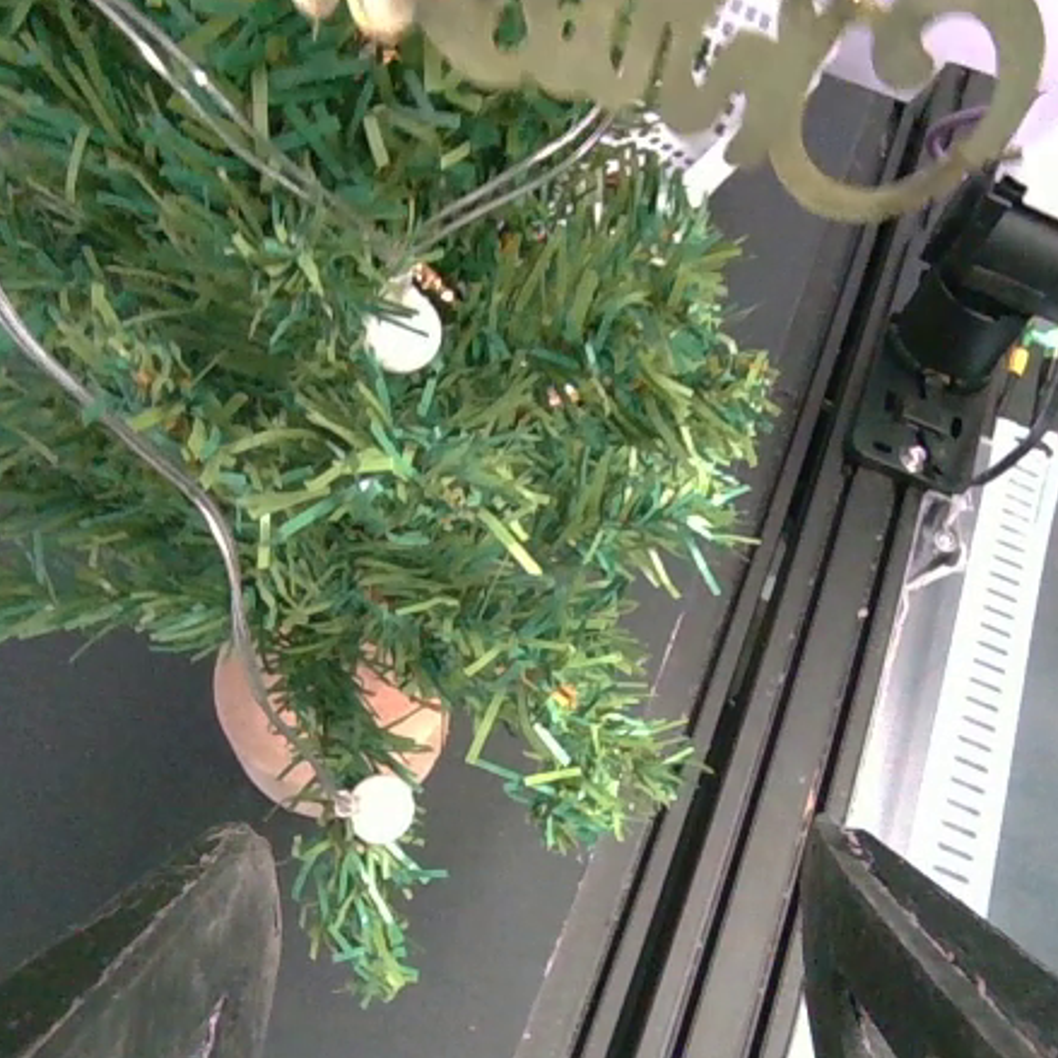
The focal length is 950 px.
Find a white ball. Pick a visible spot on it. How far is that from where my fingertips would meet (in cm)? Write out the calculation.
Where the fingertips would meet: pixel (547, 876), depth ≈ 9.6 cm
White ball: pixel (384, 801), depth ≈ 21.8 cm
Ahead = object depth − fingertip depth = 21.8 − 9.6 = 12.2 cm
Right of the fingertips ≈ -3.7 cm
Down from the fingertips ≈ 2.5 cm
Total distance = √(ahead² + right² + down²) = √(12.2² + (-3.7)² + 2.5²) = 13.0 cm
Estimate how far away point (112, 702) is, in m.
0.411
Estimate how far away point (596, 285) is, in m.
0.172
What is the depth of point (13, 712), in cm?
40.4
